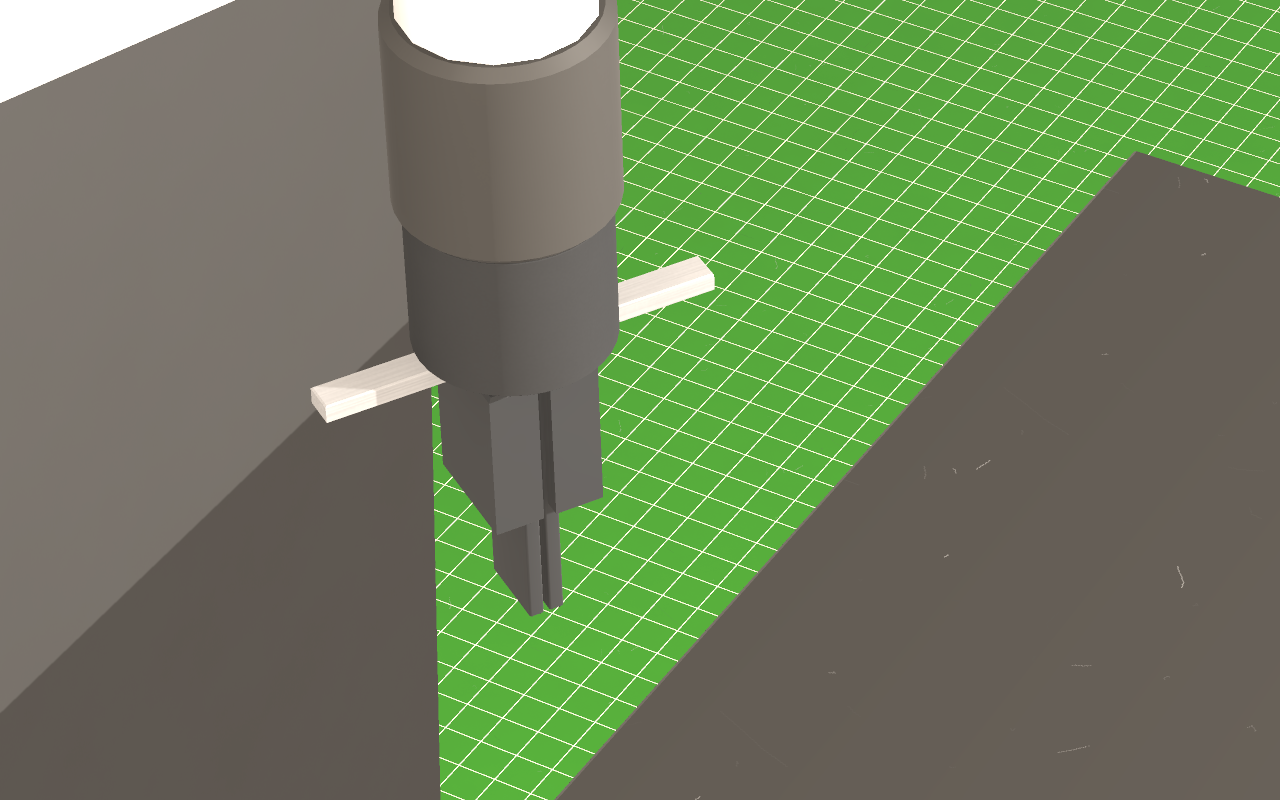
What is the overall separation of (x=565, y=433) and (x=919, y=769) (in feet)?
1.01

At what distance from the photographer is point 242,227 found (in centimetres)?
206.0

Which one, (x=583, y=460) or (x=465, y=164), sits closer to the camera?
(x=465, y=164)

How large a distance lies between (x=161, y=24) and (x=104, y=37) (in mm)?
32

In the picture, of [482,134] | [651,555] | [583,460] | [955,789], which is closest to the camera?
[482,134]

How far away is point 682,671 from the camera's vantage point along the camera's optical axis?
1.73 m

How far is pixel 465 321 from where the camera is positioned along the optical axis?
138.1 centimetres

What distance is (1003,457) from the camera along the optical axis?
1.82 metres

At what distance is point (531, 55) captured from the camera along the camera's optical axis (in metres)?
1.33

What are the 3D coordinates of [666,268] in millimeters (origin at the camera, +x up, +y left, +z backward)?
(36, -7, -1435)

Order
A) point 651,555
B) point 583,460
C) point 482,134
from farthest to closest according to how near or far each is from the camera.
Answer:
point 651,555
point 583,460
point 482,134

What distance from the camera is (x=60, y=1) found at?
3.572 feet

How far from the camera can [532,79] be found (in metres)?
1.33

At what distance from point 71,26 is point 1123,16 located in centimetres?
254.1

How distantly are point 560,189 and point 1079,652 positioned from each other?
442mm

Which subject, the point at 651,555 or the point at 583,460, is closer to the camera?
the point at 583,460

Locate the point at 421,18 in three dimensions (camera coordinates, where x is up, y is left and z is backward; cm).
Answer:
(9.6, 5.5, -132.7)

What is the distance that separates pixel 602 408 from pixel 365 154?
111.5 cm

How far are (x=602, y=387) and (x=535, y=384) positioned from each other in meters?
1.86

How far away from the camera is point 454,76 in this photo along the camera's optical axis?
1.33m

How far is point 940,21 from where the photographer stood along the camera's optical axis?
358.5 centimetres

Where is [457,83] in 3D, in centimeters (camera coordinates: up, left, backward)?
(8.0, 4.6, -132.7)

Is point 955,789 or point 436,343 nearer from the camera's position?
point 436,343
